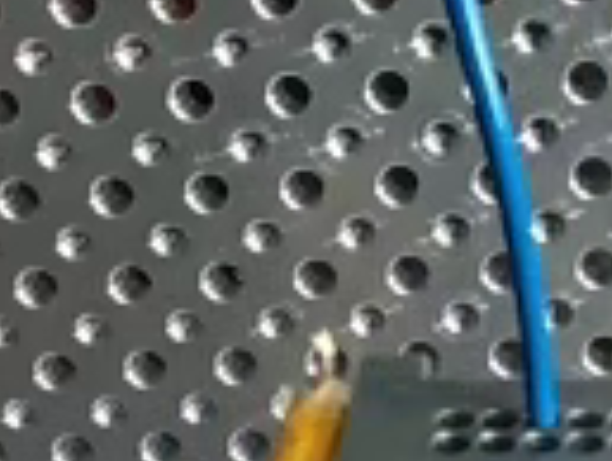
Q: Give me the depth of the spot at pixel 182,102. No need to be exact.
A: roughly 12 inches
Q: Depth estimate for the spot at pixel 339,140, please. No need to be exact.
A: roughly 12 inches
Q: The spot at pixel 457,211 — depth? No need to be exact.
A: roughly 12 inches
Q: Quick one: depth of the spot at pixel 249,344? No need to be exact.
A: roughly 12 inches
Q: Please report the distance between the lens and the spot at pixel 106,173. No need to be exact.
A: roughly 12 inches
